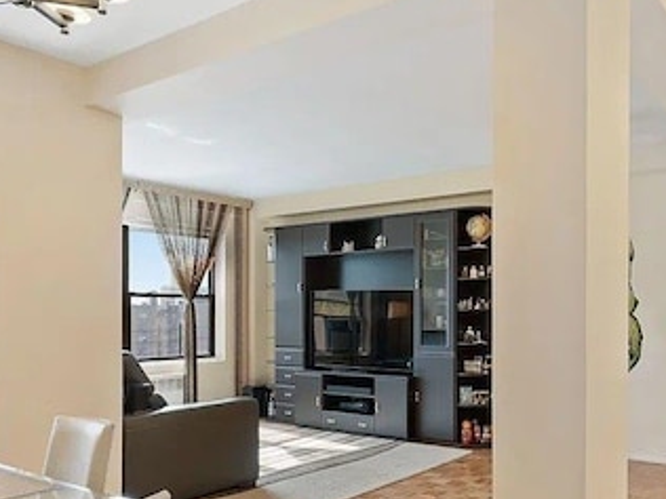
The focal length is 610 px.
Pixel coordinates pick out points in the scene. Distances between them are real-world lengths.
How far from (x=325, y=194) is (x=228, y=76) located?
3.86m

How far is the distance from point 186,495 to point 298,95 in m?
2.70

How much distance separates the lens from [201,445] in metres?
4.16

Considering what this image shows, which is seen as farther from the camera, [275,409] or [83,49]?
[275,409]

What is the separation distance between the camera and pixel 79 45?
369 centimetres

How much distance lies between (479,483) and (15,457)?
2931mm

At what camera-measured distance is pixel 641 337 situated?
15.8 feet

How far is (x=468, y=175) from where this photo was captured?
599 centimetres

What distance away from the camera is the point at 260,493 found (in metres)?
4.23

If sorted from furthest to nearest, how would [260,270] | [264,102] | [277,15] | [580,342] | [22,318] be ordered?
1. [260,270]
2. [264,102]
3. [22,318]
4. [277,15]
5. [580,342]

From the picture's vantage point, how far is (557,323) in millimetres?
1728

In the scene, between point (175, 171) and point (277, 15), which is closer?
point (277, 15)

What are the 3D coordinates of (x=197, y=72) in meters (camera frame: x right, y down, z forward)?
(-0.63, -0.85, 3.34)

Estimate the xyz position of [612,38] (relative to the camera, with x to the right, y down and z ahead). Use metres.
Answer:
(0.90, -0.67, 1.91)

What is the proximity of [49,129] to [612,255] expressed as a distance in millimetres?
3199

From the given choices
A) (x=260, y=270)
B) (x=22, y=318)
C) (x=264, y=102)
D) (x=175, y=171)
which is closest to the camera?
(x=22, y=318)

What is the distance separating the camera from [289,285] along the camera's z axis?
23.9ft

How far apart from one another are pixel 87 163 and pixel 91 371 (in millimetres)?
1222

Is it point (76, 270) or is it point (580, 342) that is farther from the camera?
point (76, 270)

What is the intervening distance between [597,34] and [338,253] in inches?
206

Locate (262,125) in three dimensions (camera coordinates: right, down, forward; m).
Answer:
(-0.47, -0.89, 4.85)

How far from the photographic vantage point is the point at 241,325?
7.77m

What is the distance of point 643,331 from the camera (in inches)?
192
